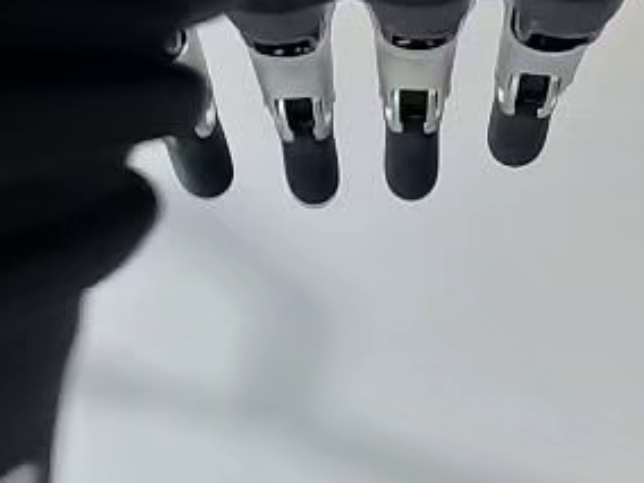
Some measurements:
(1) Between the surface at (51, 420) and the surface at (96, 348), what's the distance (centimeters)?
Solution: 46.5 centimeters
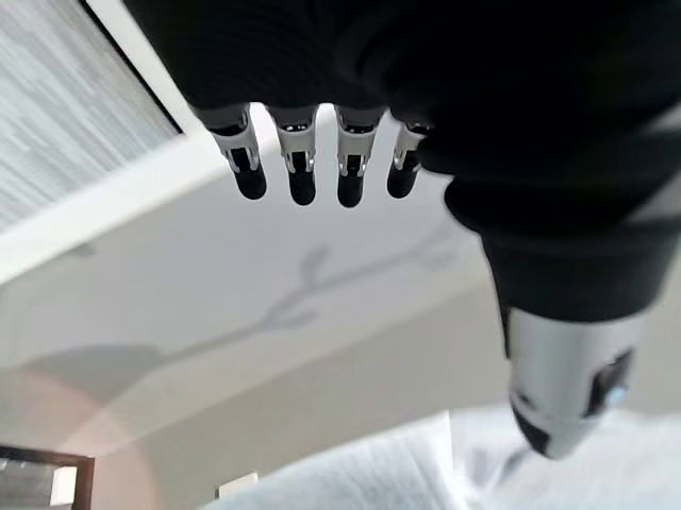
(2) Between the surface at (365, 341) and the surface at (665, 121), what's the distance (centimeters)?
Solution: 70.2 centimeters
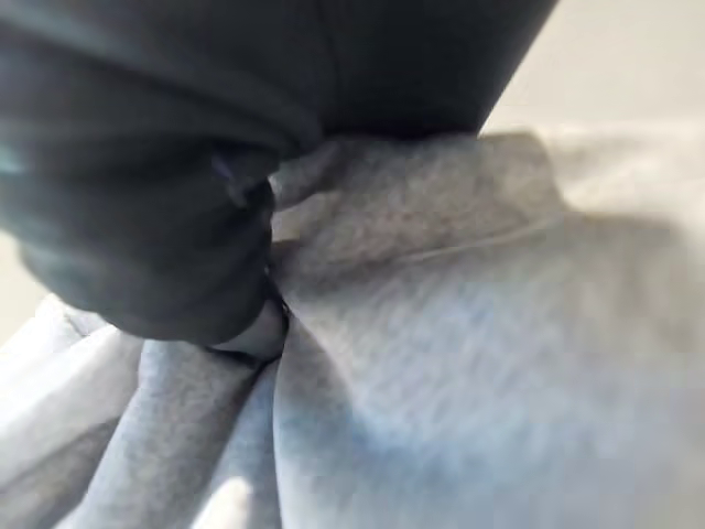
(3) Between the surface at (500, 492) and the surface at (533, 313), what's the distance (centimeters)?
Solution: 5.8 centimeters
